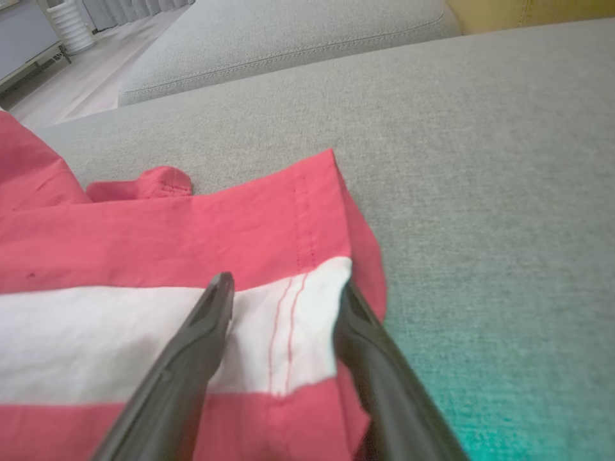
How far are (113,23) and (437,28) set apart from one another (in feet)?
13.117

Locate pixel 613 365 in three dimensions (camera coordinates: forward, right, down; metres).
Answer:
(0.086, 0.082, 0.036)

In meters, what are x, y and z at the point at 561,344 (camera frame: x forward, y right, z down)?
(0.091, 0.071, 0.032)

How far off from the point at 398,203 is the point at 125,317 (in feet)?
0.363

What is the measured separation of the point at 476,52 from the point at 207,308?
0.253 meters

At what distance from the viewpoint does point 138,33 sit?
2.645 metres

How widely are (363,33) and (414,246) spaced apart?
0.427m

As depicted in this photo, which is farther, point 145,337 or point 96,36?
point 96,36

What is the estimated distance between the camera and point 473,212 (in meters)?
0.126

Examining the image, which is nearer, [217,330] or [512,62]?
[217,330]

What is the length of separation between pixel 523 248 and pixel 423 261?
0.033 metres

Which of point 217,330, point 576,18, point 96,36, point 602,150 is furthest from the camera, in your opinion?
point 96,36

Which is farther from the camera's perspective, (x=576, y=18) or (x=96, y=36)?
(x=96, y=36)

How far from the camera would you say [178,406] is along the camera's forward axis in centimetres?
6.1

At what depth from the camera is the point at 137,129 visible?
25.2cm

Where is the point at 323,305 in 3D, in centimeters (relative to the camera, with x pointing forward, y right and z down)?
(8.8, 0.5, 2.1)

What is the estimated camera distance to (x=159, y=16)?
298.8 cm

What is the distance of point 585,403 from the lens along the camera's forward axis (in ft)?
0.265

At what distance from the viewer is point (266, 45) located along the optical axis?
0.469 metres

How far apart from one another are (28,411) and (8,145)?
0.466 feet

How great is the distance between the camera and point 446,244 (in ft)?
0.389

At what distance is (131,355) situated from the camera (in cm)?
8.5

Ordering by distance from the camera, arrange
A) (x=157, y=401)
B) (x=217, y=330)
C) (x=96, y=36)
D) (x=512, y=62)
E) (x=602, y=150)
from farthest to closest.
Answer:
(x=96, y=36)
(x=512, y=62)
(x=602, y=150)
(x=217, y=330)
(x=157, y=401)
